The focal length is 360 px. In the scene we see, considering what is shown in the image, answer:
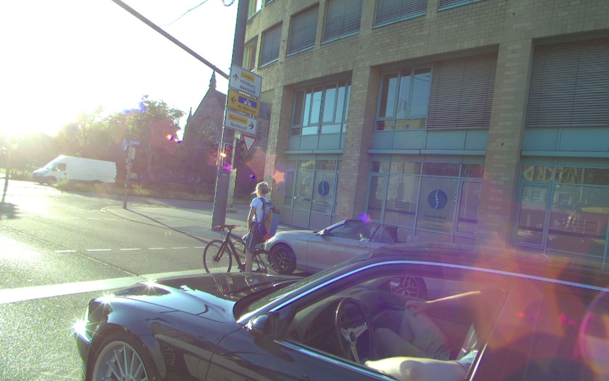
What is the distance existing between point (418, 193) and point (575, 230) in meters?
4.74

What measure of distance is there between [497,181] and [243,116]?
9.01 meters

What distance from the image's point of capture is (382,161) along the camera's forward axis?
14504 mm

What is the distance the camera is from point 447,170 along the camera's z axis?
49.5 feet

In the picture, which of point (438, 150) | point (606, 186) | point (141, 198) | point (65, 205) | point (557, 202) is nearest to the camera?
point (606, 186)

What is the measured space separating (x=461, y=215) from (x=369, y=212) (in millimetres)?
3679

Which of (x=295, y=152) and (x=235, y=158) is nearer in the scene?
(x=295, y=152)

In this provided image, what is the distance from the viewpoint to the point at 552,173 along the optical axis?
12.2 meters

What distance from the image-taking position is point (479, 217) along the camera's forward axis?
11289 millimetres

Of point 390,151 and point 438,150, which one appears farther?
point 390,151

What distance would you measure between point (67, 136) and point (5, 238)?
85.6m

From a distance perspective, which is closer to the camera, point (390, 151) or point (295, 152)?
point (390, 151)

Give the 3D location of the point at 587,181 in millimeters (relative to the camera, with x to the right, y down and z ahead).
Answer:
(9950, -314, 12644)

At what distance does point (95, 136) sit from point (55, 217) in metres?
74.3

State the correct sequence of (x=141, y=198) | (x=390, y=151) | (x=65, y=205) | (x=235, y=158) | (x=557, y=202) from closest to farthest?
(x=557, y=202), (x=390, y=151), (x=65, y=205), (x=235, y=158), (x=141, y=198)

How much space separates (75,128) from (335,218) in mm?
83778

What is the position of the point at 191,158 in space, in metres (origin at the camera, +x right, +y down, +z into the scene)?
(-17.23, -4.70, 54.91)

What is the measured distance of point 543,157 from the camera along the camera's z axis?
10983 mm

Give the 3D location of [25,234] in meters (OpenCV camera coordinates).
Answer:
(-6.38, 0.96, 8.16)

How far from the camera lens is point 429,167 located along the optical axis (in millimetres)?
14834

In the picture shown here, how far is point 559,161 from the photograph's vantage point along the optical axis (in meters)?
10.7

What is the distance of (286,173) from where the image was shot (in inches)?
742

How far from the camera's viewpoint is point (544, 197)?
10.9 meters
